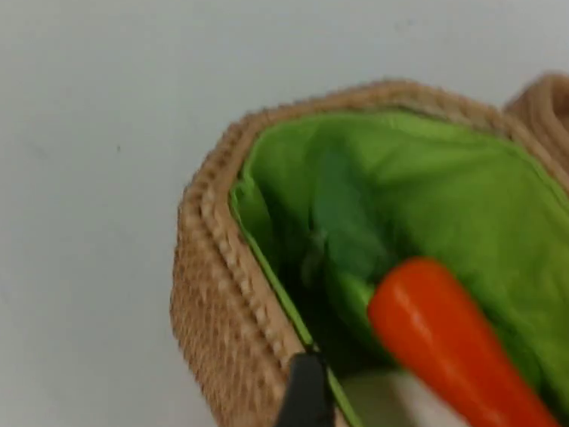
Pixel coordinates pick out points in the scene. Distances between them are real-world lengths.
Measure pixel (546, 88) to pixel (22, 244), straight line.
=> Approximately 337 mm.
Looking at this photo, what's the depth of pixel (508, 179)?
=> Maybe 350 mm.
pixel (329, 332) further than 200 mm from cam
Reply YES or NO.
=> YES
